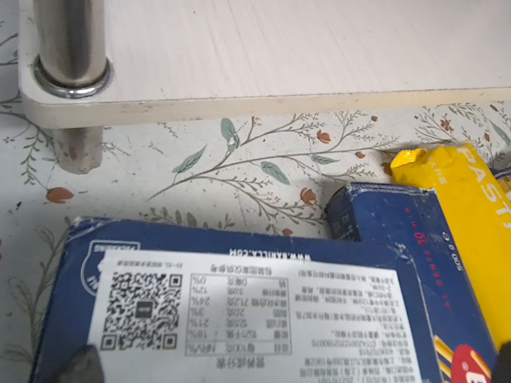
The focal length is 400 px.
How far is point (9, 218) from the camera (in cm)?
19.4
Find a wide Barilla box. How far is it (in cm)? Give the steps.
Location: (275, 380)
Opposite edges: (37, 355), (436, 355)
Span in pixels = 436 − 37 = 399 px
Physical span ≈ 13.7 cm
Distance = focal length × physical span ÷ span in pixels = 400 × 13.7 ÷ 399 = 13.7 cm
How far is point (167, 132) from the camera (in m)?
0.254
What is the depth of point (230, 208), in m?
0.241
